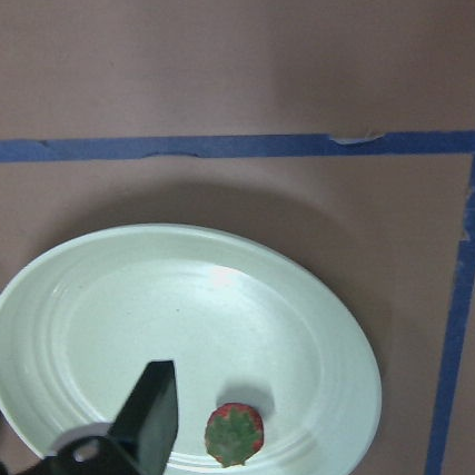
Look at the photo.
1. 5.2cm wide hole, the strawberry near 234,429 pass or not
(yes/no)
yes
2. What's the range from the camera to the strawberry near 234,429 (centimetres)? Digits only.
26.8
